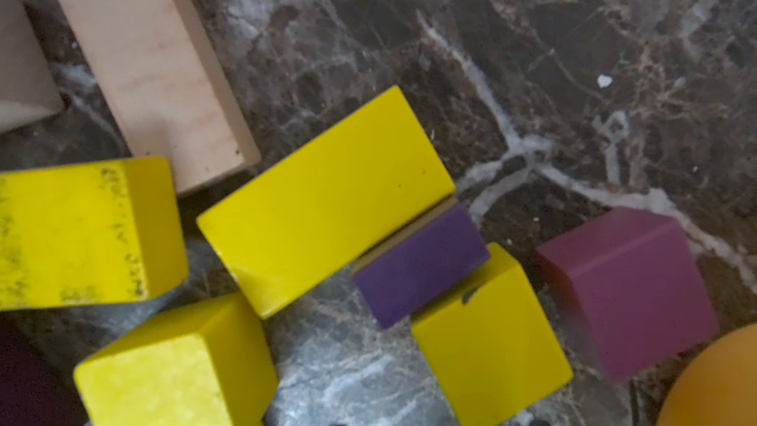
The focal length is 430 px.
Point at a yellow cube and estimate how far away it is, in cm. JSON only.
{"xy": [489, 345], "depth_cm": 10.3}
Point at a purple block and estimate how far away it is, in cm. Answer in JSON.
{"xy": [420, 264], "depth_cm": 10.0}
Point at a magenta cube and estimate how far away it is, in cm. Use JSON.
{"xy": [627, 291], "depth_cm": 10.4}
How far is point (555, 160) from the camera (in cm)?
12.9
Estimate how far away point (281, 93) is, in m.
0.121
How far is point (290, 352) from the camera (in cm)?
12.9
